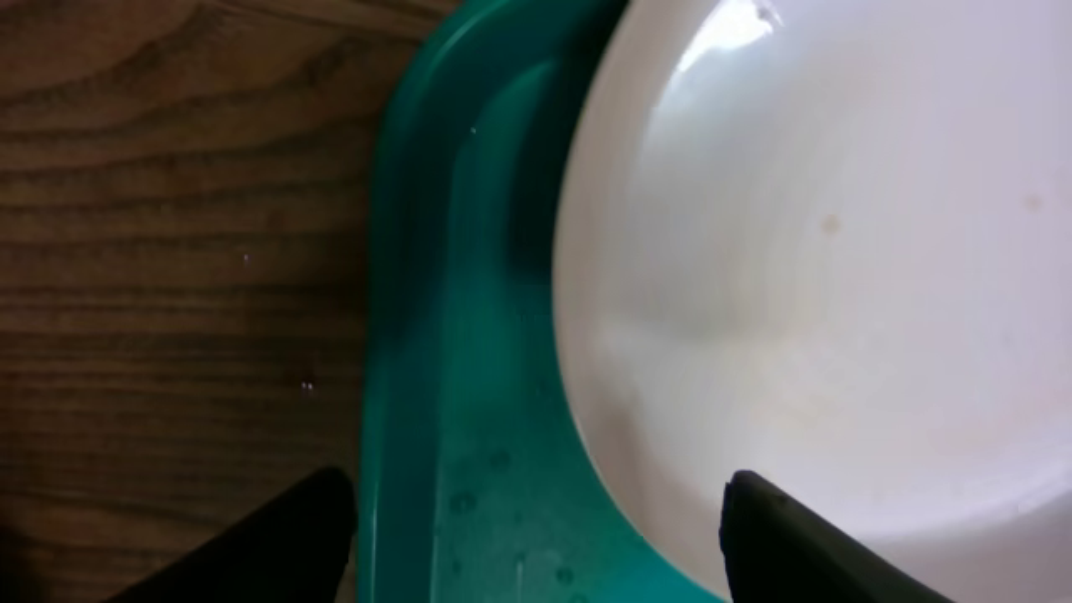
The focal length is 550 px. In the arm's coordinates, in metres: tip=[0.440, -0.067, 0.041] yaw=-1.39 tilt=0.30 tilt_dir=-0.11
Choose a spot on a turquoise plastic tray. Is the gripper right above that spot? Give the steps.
Turquoise plastic tray: at (493, 525)
Spot straight below the gripper: (518, 404)
Error right in the image ≈ -0.006 m
Error up in the image ≈ -0.035 m
Image right, in the arm's axes = (cos(yaw), sin(yaw)) = (cos(-1.39), sin(-1.39)) = (0.180, -0.984)
Image up, in the arm's axes = (-sin(yaw), cos(yaw)) = (0.984, 0.180)
Move = error right × image right + error up × image up = -0.006 × (0.180, -0.984) + (-0.035) × (0.984, 0.180) = (-0.036, 0.000) m
Goal = tip + move = (0.440, -0.067) + (-0.036, 0.000) = (0.404, -0.067) m
Distance to move = √((-0.036)² + 0.000²) = 0.036 m
Lined up (within 0.02 m)? 0.036 ≥ 0.02, so no
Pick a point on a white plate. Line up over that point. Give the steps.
White plate: at (813, 245)
Spot straight below the gripper: (518, 404)
Error right in the image ≈ 0.069 m
Error up in the image ≈ 0.042 m
Image right, in the arm's axes = (cos(yaw), sin(yaw)) = (cos(-1.39), sin(-1.39)) = (0.180, -0.984)
Image up, in the arm's axes = (-sin(yaw), cos(yaw)) = (0.984, 0.180)
Move = error right × image right + error up × image up = 0.069 × (0.180, -0.984) + 0.042 × (0.984, 0.180) = (0.054, -0.060) m
Goal = tip + move = (0.440, -0.067) + (0.054, -0.060) = (0.494, -0.127) m
Distance to move = √(0.054² + (-0.060)²) = 0.081 m
Lined up before moving (within 0.02 m)? 0.081 ≥ 0.02, so no
